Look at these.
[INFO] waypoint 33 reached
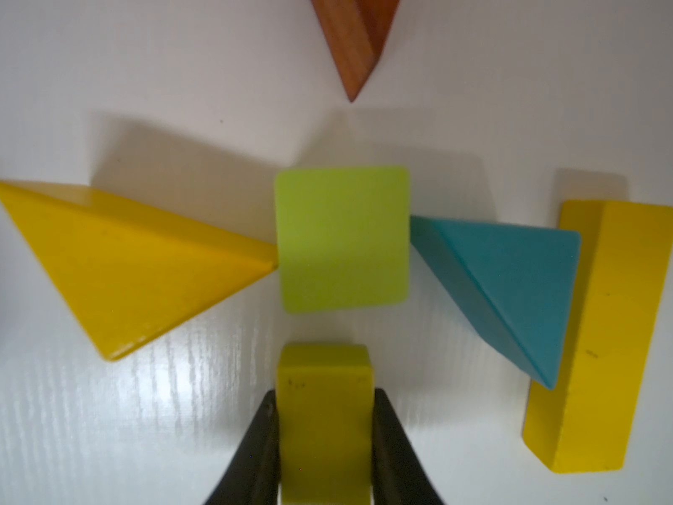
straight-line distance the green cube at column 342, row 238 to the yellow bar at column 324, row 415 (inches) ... 2
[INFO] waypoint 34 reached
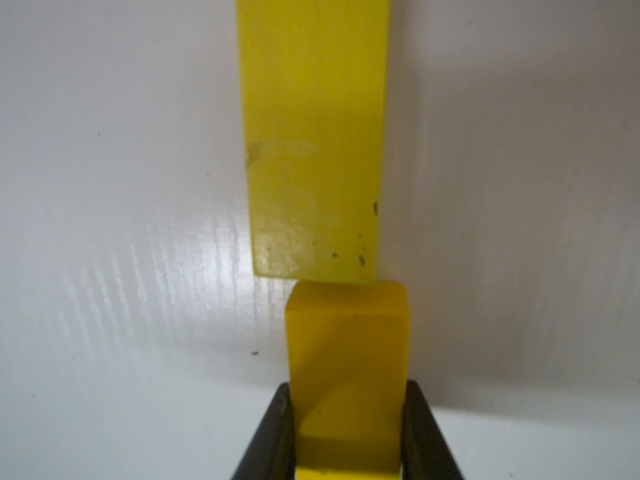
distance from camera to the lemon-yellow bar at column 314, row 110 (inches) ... 3
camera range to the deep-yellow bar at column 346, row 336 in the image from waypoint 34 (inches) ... 3
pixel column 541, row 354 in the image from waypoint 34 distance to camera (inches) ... 4
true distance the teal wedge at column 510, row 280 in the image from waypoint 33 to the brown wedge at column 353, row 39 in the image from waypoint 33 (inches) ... 3
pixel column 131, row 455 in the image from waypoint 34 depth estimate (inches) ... 5
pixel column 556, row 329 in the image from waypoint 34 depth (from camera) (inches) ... 4
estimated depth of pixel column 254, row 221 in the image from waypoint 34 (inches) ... 3
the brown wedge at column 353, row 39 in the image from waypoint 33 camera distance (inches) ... 3
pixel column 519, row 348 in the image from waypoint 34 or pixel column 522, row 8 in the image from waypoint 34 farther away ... pixel column 519, row 348 in the image from waypoint 34
